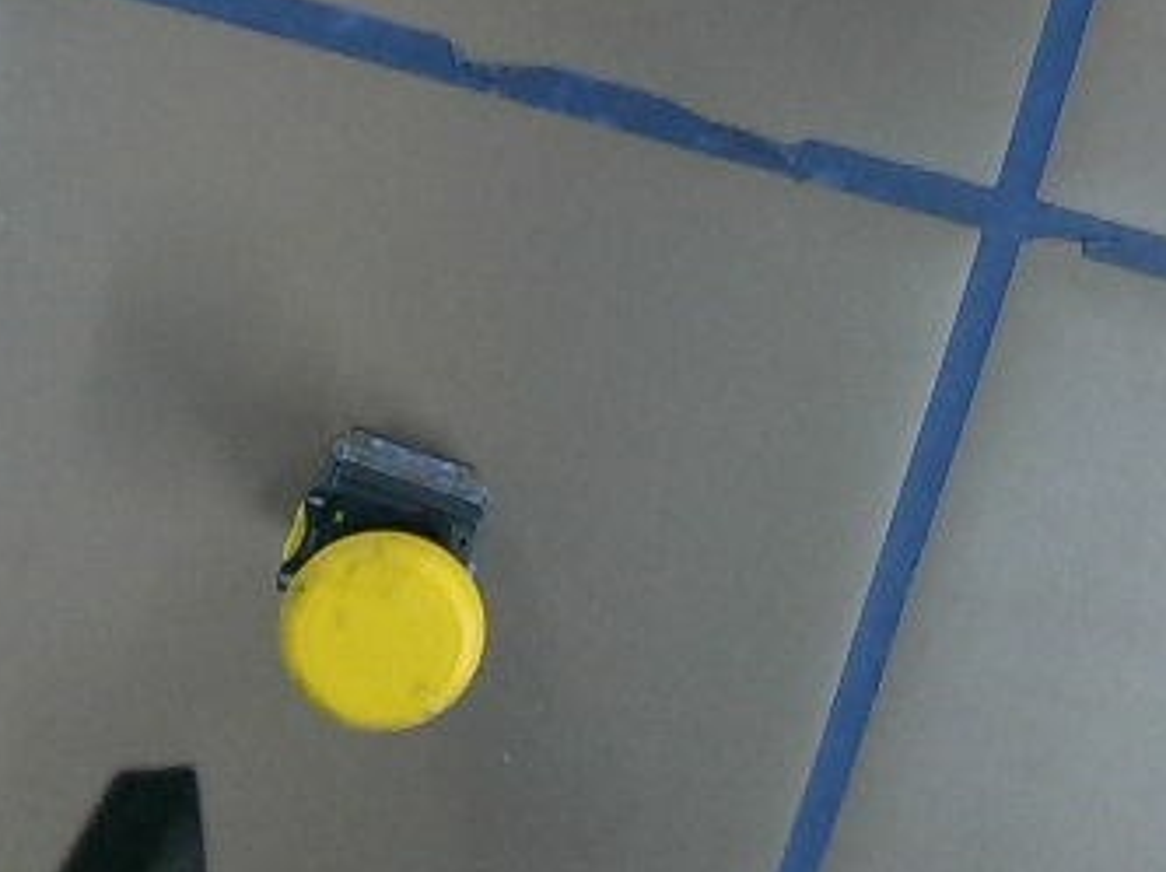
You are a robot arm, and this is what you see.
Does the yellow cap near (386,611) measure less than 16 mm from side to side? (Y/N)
N.
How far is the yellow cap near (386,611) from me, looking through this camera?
I'd estimate 30.0 cm.
